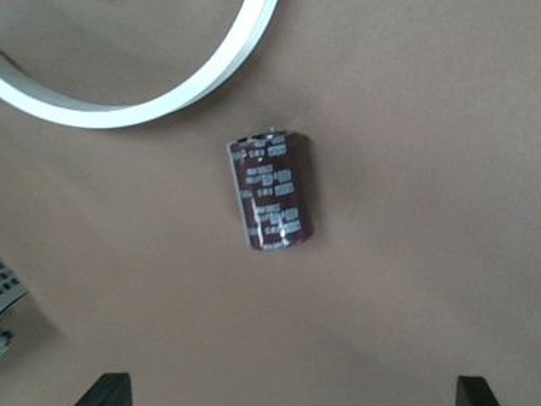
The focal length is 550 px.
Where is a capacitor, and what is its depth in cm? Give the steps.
Position in the image: (273, 192)
Opposite edges: (264, 134), (286, 247)
Span in the image = sqrt((286 - 264)**2 + (247 - 134)**2) = 115 px
True span ~ 4.8 cm
Distance = focal length * true span / span in the image = 550 * 4.8 / 115 = 23.0 cm
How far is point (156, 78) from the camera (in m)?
0.247
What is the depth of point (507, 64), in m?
0.228
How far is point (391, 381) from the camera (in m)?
0.276
